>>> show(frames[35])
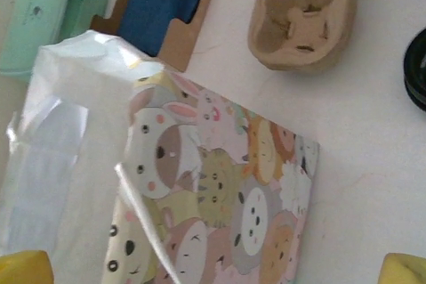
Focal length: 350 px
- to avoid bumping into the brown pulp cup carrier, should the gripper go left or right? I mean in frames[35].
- left
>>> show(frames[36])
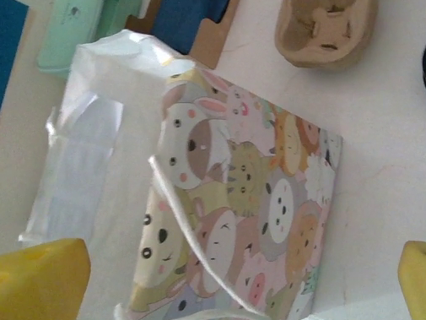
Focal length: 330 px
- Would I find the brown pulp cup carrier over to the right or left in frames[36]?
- right
